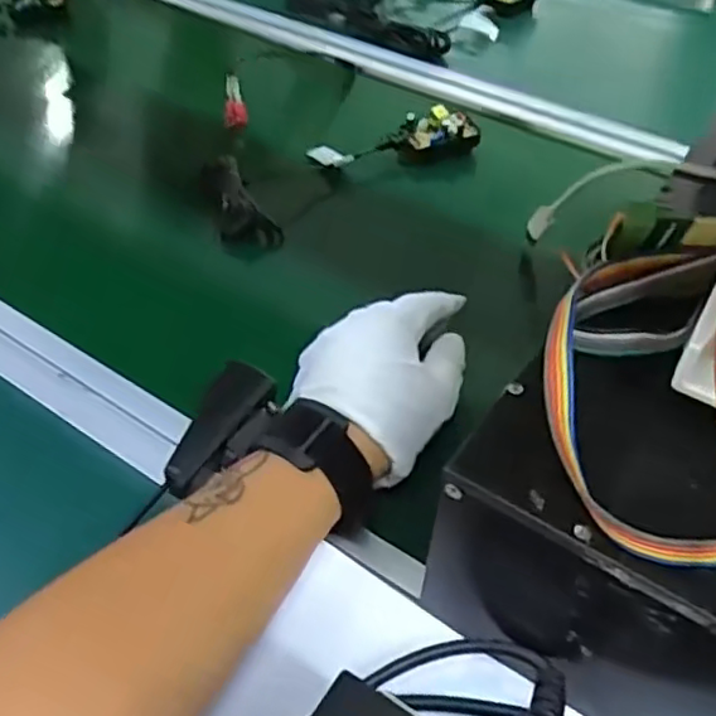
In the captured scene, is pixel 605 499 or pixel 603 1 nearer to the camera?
pixel 605 499

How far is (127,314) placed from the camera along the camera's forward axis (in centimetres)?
134.9

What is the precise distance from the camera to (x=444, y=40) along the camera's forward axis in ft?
2.309

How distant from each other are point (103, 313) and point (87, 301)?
0.045m

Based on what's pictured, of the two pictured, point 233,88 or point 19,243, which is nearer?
point 233,88

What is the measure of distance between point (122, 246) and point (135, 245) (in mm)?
28

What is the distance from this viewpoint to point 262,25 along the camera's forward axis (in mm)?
723

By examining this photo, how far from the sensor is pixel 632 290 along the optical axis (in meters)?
0.315

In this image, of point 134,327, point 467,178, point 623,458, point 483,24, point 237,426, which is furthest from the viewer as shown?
point 134,327

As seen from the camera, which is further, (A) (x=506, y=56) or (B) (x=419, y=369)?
(A) (x=506, y=56)

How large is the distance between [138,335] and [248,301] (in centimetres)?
57.5

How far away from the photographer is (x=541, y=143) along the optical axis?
62.1 cm

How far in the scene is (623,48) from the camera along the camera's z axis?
79.0 centimetres

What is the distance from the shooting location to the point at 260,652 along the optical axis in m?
0.316

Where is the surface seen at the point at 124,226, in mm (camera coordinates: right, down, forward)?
(-405, -228, 1298)

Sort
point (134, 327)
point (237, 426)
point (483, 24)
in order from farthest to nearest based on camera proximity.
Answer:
point (134, 327) → point (483, 24) → point (237, 426)

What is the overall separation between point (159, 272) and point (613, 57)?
0.881 meters

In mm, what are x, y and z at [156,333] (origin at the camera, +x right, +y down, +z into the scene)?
(-381, -47, 1419)

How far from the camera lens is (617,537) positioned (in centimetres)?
23.8

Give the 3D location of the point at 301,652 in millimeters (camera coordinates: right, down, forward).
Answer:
(-24, 128, 325)

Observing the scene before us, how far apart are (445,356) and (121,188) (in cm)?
100.2

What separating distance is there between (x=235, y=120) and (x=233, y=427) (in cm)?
35.4

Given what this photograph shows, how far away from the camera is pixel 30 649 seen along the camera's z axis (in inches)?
10.35
